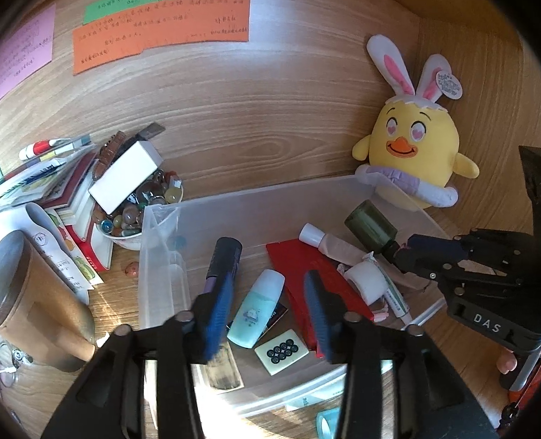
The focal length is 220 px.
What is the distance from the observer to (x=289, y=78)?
23.7cm

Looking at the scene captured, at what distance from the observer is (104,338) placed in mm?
137

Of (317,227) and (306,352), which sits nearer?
(306,352)

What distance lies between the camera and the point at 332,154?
0.345 metres

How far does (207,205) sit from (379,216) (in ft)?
0.582

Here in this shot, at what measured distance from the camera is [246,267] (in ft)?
0.714

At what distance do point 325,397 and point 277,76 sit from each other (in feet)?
1.100

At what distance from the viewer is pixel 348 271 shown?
0.179 metres

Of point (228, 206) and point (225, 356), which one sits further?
point (228, 206)

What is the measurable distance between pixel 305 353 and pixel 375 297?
0.243 feet

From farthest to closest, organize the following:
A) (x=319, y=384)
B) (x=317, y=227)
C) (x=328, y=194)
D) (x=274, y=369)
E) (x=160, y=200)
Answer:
(x=317, y=227) → (x=328, y=194) → (x=160, y=200) → (x=274, y=369) → (x=319, y=384)

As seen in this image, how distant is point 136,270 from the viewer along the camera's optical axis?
0.644 ft

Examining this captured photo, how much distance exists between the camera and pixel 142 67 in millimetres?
161

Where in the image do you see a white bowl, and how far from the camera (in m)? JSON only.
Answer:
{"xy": [124, 238], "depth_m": 0.170}

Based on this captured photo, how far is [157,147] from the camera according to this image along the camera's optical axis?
0.230 metres

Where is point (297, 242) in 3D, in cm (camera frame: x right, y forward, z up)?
(3.0, 24.0, -2.6)

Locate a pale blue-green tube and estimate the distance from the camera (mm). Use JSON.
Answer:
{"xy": [257, 309], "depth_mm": 159}

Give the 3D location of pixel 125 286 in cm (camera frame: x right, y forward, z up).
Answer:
(-15.6, 18.5, -7.2)

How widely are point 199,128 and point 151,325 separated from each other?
225 millimetres

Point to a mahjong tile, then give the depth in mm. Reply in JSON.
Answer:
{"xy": [282, 351], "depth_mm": 137}

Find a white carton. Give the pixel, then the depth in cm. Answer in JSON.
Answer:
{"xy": [127, 175], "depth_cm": 16.7}
